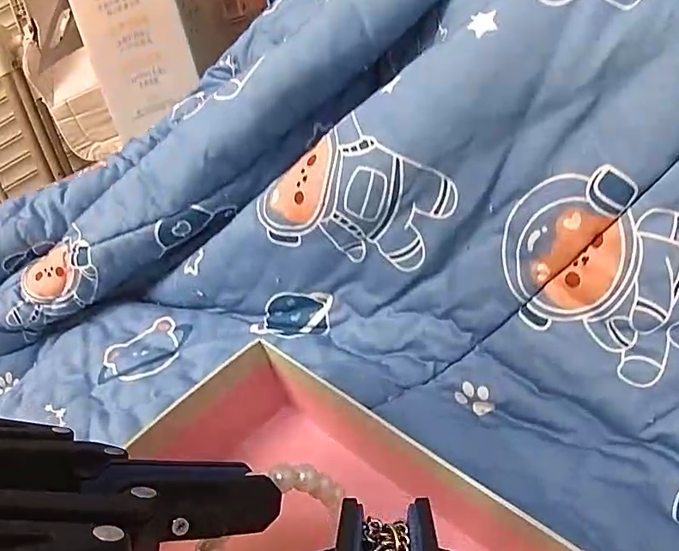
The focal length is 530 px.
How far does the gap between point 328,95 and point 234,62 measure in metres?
0.134

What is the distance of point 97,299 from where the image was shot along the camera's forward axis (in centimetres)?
35.0

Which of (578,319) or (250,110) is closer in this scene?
(578,319)

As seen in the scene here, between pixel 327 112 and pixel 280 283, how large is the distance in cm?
11.7

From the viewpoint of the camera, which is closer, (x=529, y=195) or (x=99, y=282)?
(x=529, y=195)

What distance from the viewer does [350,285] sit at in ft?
0.967

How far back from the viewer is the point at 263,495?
0.150 m

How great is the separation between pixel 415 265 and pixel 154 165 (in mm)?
179

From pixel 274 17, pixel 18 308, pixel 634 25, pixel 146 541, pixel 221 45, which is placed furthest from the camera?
pixel 221 45

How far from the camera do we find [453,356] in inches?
10.36

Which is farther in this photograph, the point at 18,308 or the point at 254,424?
the point at 18,308

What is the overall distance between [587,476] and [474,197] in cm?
13.7

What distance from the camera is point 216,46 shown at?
0.594m

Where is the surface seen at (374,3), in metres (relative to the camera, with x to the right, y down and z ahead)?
(0.017, -0.163, 0.285)

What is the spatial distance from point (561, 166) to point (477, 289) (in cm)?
7.4

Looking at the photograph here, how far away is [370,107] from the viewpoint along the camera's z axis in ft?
0.827

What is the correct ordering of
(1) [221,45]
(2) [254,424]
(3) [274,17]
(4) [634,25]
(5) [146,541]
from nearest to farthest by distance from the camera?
(5) [146,541], (4) [634,25], (2) [254,424], (3) [274,17], (1) [221,45]

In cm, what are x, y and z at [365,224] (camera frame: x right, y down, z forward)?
(1.3, -2.6, 26.6)

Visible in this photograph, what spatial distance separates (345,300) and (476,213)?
9.6 centimetres

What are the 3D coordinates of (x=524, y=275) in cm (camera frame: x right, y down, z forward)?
(8.6, -0.2, 23.7)

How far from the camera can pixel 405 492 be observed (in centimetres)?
21.6

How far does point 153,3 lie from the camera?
1.593 feet

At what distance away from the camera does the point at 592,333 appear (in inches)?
8.66
